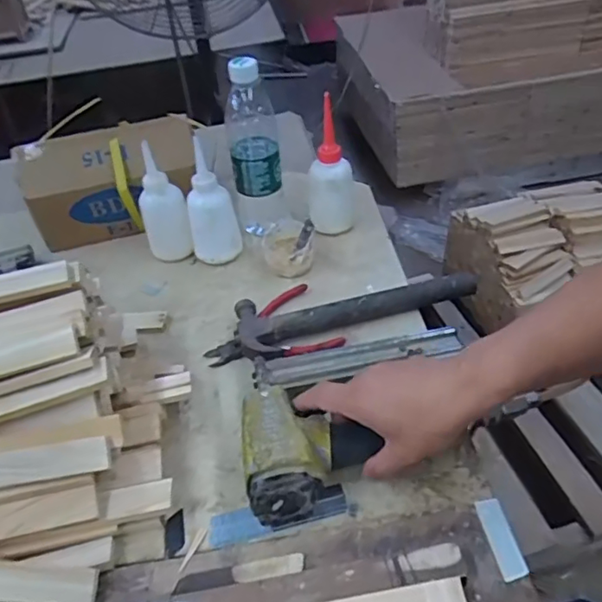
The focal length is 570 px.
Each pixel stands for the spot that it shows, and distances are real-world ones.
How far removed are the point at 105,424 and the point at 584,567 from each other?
100.4 centimetres

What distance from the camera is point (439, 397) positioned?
1.412 ft

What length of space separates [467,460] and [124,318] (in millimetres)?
420

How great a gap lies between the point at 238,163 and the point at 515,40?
1511 millimetres

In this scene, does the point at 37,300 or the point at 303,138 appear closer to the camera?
the point at 37,300

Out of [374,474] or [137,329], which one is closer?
[374,474]

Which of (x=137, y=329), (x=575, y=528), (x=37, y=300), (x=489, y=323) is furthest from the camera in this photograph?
(x=489, y=323)

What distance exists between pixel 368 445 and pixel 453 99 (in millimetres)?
1571

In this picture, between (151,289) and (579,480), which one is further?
(579,480)

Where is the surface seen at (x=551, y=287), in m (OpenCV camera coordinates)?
(0.547, -0.029, 1.255)

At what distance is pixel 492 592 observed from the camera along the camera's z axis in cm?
41.8

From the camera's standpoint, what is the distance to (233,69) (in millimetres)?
666

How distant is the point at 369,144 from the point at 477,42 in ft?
1.831

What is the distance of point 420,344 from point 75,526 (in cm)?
35.3

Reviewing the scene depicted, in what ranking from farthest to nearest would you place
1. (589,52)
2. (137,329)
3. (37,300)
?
(589,52)
(137,329)
(37,300)

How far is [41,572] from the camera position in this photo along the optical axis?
1.461ft

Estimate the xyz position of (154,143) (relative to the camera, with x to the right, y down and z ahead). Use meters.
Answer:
(-0.195, -0.210, 0.766)

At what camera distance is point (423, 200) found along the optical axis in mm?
2030

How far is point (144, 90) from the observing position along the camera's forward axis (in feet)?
6.667

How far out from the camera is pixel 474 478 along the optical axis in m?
0.501

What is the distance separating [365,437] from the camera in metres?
0.477

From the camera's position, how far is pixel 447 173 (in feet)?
6.504

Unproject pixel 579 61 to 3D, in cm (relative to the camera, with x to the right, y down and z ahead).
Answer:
(93.3, -80.2, 192.8)
